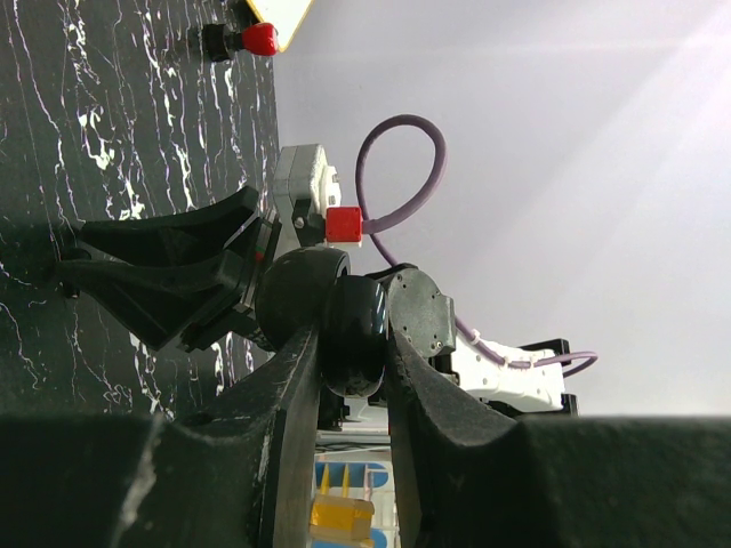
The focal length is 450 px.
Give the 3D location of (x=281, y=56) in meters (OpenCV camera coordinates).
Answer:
(-0.139, -0.406, 0.819)

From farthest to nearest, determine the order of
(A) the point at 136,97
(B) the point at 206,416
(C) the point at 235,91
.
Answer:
(C) the point at 235,91, (A) the point at 136,97, (B) the point at 206,416

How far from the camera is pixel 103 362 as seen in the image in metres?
0.320

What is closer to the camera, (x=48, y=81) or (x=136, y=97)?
(x=48, y=81)

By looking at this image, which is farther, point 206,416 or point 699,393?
point 699,393

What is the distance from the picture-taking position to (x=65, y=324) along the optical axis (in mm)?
284

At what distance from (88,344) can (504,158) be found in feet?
2.451

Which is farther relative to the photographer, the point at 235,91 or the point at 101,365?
the point at 235,91

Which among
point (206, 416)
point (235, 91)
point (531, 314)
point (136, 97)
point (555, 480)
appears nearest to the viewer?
point (555, 480)

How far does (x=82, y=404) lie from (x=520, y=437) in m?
0.337

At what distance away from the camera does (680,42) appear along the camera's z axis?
74.4 cm

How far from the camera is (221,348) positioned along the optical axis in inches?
21.19

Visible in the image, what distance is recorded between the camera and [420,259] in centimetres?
90.0

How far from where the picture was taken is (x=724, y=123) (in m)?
0.768

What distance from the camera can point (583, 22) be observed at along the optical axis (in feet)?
2.489

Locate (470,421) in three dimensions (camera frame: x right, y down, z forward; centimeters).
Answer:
(1.8, 2.3, 7.2)

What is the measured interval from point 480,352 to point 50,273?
340mm

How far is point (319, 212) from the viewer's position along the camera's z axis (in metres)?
0.236

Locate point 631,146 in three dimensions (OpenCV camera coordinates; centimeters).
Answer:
(49.3, -23.5, 79.7)

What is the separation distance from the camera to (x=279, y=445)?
0.073 meters

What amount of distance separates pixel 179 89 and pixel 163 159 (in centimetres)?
8.4

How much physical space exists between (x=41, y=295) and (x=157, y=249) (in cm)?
7.1

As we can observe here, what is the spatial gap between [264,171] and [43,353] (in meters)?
0.516
